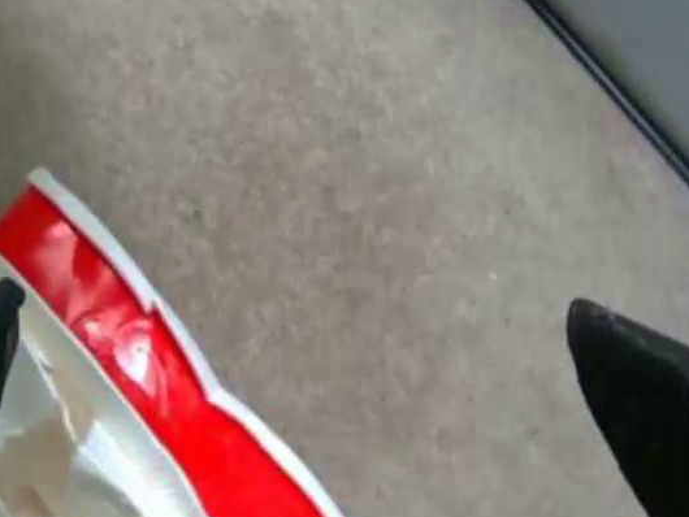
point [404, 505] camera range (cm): 23.9
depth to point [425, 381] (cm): 27.8
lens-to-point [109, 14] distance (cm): 30.7
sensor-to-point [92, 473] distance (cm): 13.2
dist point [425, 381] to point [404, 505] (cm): 5.1
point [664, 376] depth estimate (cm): 10.3
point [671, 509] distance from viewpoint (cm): 10.1
